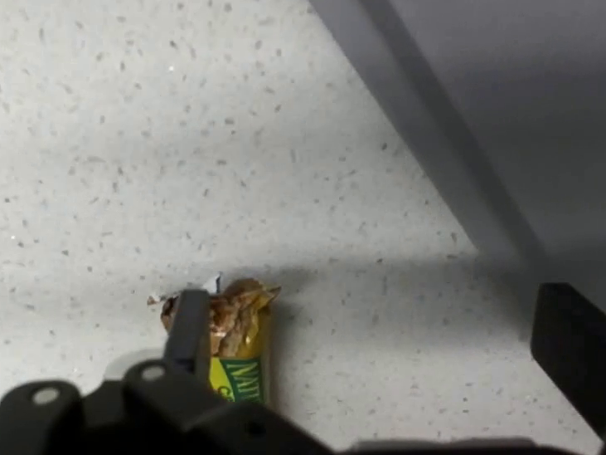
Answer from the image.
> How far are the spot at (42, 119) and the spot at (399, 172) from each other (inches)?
5.2 in
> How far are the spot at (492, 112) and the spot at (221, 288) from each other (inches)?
4.8 in
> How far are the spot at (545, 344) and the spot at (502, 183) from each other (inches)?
3.4 in
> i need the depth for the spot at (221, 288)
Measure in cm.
24.7 cm
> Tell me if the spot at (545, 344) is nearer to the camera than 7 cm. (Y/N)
N
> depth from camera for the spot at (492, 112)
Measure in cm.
21.7 cm
